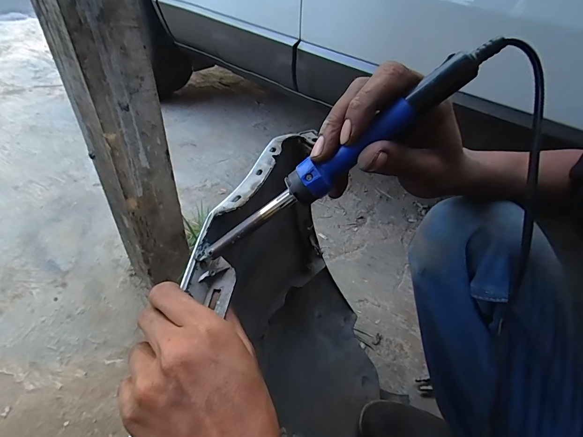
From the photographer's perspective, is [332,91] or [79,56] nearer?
[79,56]

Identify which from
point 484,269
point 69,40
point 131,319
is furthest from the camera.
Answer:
point 131,319

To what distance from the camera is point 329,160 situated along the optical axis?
0.208 m

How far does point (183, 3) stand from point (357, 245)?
93.0 cm

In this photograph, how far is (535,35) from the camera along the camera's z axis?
19.13 inches

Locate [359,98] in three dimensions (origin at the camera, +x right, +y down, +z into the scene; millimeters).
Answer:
(41, -73, 192)

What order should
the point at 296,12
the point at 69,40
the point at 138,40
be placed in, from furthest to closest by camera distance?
the point at 296,12
the point at 138,40
the point at 69,40

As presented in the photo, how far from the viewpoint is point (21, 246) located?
0.777 metres

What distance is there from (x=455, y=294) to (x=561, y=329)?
111 mm

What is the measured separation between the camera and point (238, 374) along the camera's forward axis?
0.190 m

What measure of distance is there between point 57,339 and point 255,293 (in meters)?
0.452

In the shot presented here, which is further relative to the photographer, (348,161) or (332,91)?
(332,91)

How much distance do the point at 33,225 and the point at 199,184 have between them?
443 millimetres

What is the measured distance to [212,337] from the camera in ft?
0.632

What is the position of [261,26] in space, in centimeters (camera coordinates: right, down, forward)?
(-7.9, -50.8, 83.4)

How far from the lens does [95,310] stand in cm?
68.0

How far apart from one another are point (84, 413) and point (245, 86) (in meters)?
1.477

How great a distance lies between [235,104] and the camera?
1.509m

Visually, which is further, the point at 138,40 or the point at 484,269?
the point at 138,40

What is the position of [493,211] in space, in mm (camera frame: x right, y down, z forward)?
(197, -7, 307)

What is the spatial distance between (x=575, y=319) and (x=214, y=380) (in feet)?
1.192

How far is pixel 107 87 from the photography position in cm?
41.9

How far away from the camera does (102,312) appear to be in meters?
0.678
